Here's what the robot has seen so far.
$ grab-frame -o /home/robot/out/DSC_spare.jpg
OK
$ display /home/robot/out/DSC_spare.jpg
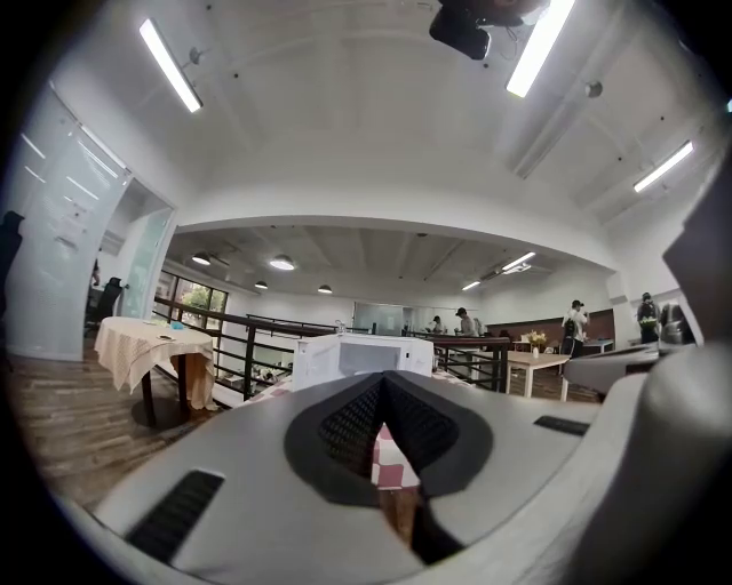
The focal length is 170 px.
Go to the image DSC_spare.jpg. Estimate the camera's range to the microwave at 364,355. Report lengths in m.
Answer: Around 0.99 m.
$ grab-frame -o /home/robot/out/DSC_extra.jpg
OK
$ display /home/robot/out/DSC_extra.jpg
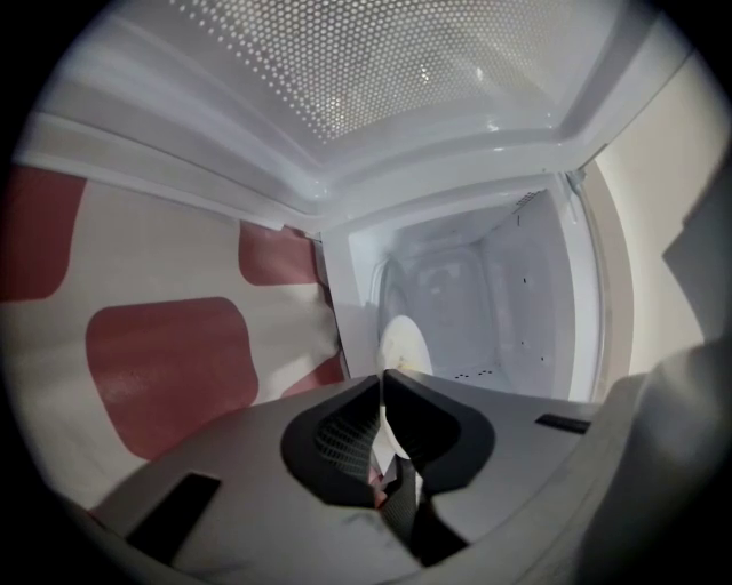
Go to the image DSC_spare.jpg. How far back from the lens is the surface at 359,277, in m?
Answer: The depth is 5.11 m.
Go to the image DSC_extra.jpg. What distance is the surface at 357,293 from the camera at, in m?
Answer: I'd estimate 0.14 m.
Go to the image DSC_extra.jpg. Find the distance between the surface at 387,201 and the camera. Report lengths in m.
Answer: 0.11 m or so.
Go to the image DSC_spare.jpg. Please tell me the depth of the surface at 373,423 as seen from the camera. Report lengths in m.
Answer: The depth is 0.09 m.
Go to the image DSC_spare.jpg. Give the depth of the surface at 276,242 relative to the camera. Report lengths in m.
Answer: Maybe 3.78 m.
